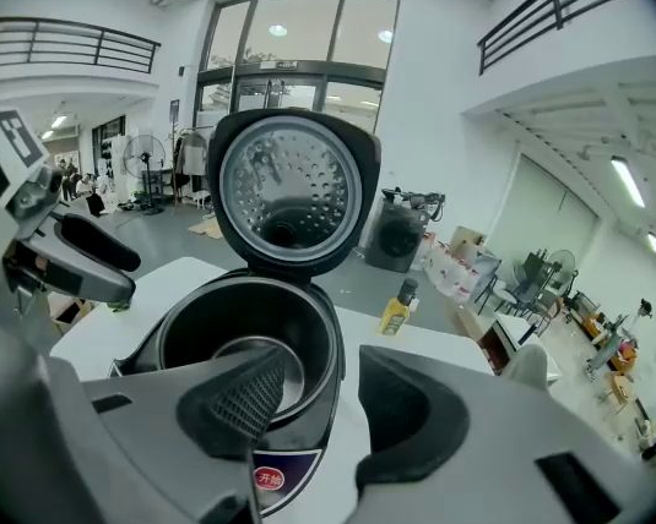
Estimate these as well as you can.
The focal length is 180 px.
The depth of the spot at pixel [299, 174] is 25.6 centimetres.
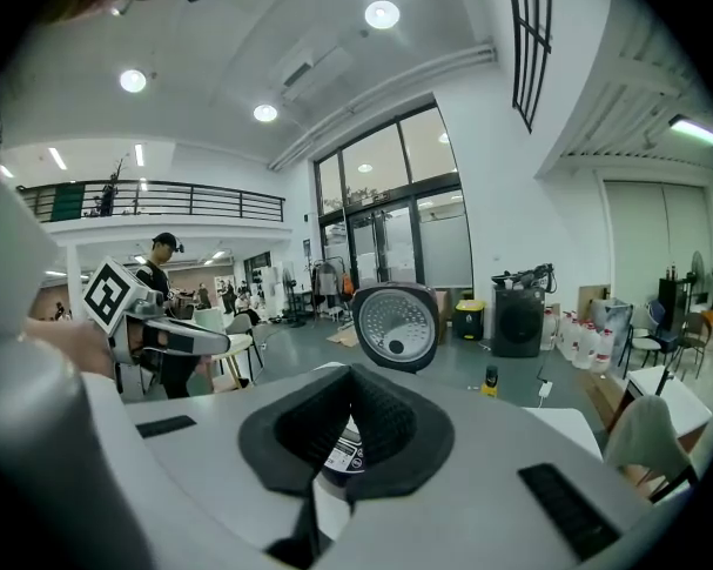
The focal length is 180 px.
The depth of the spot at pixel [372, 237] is 375.9 centimetres.
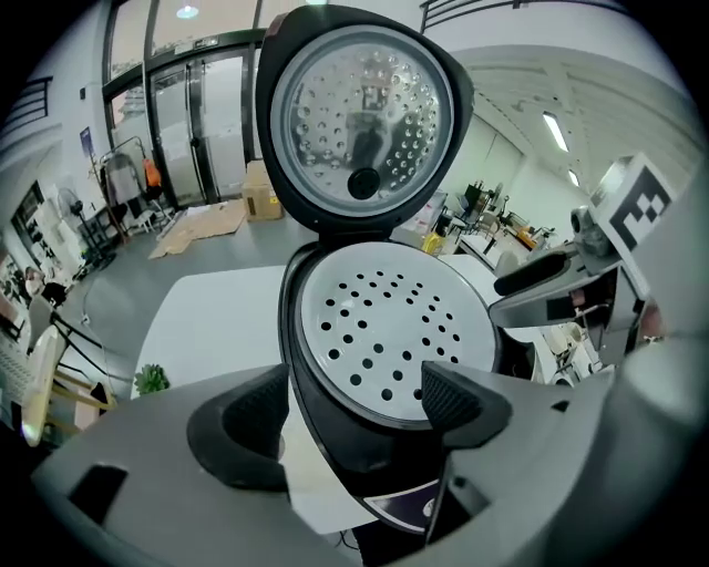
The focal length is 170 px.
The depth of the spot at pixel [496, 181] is 333.0 centimetres.
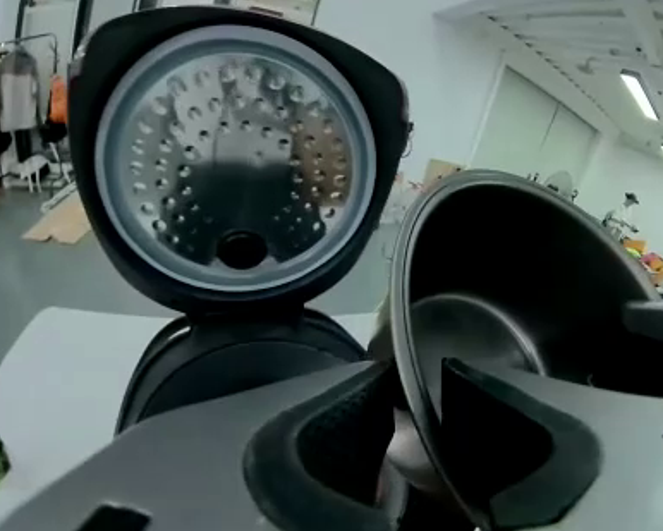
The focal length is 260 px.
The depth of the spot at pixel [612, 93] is 175.0 centimetres.
